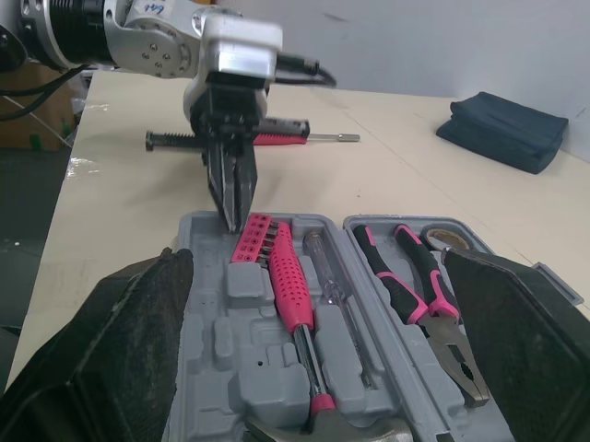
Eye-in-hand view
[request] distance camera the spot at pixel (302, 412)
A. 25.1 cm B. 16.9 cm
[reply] B.
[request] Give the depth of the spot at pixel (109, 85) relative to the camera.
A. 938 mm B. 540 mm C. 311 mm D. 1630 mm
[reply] B.
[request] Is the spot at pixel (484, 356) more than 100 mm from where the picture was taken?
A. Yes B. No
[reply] B.
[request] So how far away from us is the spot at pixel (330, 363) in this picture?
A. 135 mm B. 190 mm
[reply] B.
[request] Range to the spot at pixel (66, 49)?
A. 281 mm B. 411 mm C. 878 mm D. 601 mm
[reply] A.
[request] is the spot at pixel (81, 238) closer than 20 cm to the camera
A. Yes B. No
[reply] B.
